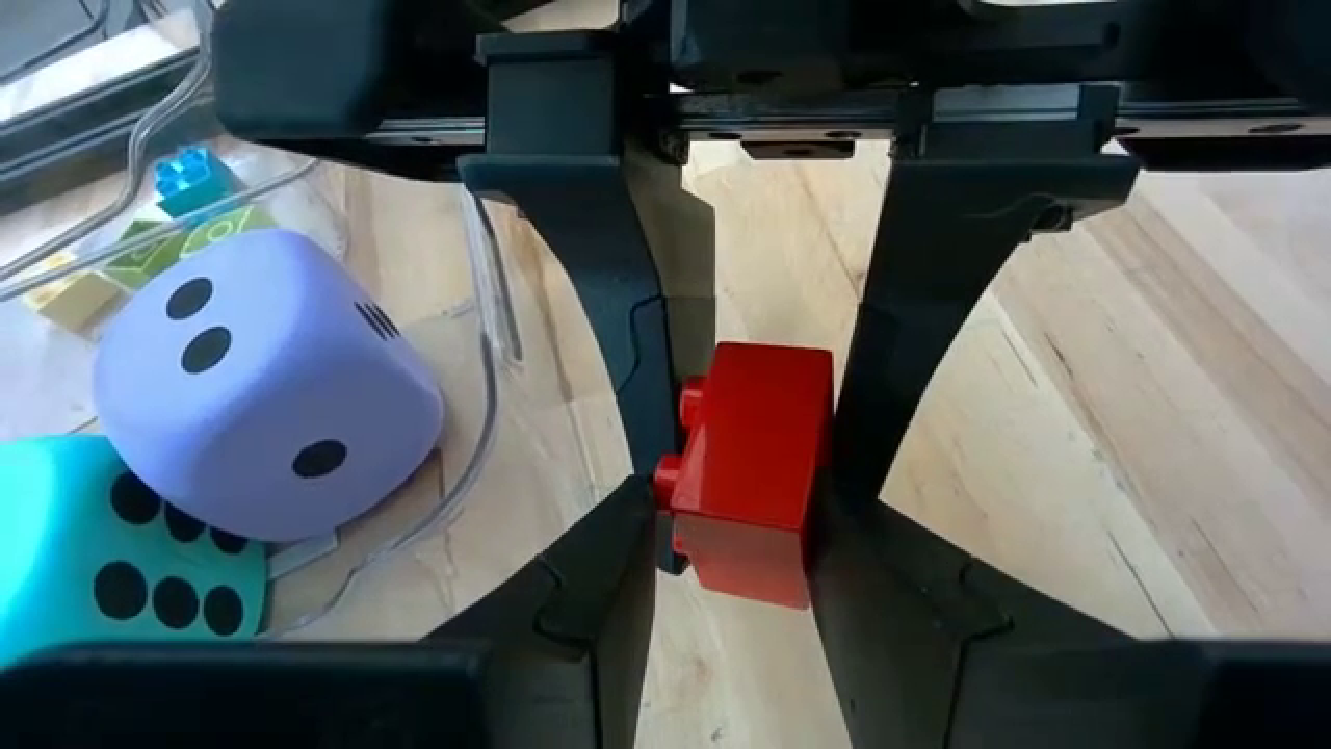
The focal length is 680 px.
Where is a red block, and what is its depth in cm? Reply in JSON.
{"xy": [749, 469], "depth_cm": 9.6}
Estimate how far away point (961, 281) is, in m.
0.10
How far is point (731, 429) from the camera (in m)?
0.10
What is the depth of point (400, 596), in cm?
24.3
